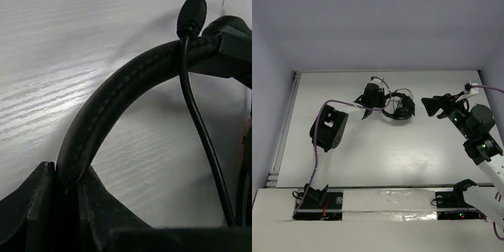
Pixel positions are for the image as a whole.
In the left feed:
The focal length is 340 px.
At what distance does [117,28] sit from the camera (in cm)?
19.8

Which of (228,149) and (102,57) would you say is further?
(228,149)

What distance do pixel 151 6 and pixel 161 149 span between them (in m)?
0.086

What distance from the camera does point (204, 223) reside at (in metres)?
0.201

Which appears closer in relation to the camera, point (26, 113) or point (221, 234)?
point (221, 234)

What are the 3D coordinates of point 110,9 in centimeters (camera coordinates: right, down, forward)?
(-1.0, -6.7, 19.7)

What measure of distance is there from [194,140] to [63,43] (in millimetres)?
94

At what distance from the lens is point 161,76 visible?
137 mm

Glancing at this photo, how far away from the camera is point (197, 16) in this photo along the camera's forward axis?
0.472 feet

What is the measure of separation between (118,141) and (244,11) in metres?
0.127

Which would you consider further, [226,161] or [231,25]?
[226,161]

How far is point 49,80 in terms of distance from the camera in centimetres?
17.7

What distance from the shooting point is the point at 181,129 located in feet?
0.670

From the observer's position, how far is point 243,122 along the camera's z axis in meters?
0.222

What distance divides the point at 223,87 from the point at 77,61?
0.094 m

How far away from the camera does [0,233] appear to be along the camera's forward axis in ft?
0.235

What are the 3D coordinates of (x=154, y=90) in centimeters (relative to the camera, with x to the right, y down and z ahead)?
(1.6, -2.1, 20.1)

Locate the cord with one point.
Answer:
(200, 119)

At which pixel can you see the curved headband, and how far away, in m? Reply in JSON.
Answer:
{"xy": [98, 114], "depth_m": 0.125}
